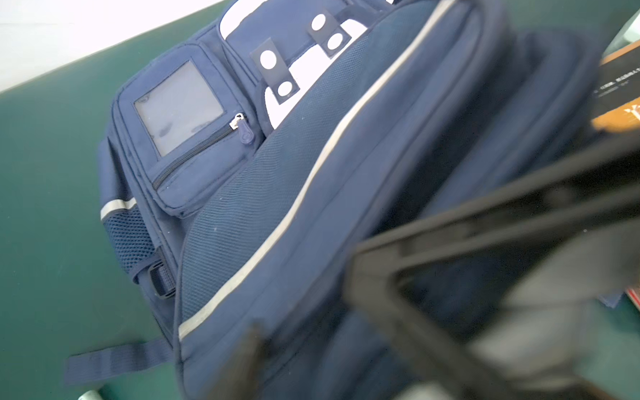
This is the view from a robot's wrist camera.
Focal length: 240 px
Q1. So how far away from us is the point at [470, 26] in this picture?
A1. 8.9 centimeters

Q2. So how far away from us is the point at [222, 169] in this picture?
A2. 22.1 centimeters

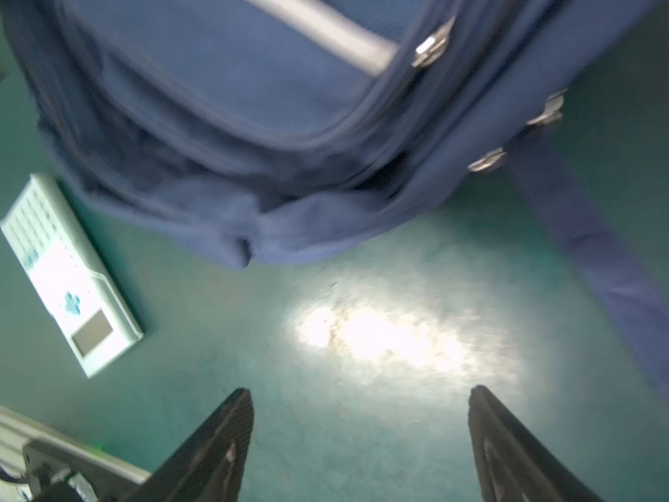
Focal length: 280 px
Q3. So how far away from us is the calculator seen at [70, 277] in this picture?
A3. 27.7 centimeters

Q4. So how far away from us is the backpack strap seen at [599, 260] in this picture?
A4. 14.1 centimeters

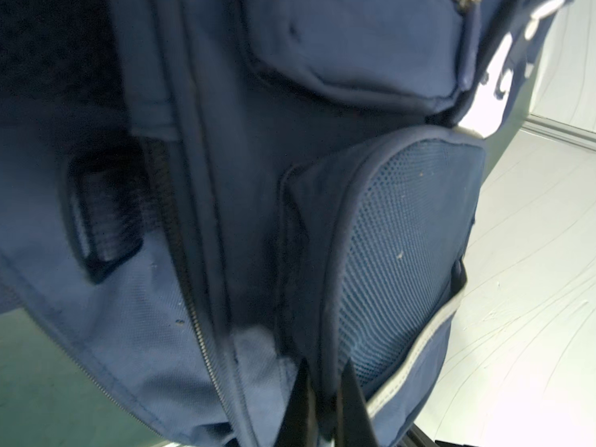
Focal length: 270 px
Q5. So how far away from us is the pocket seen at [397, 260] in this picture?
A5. 10.5 centimeters

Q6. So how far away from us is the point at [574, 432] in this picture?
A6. 50.5 centimeters

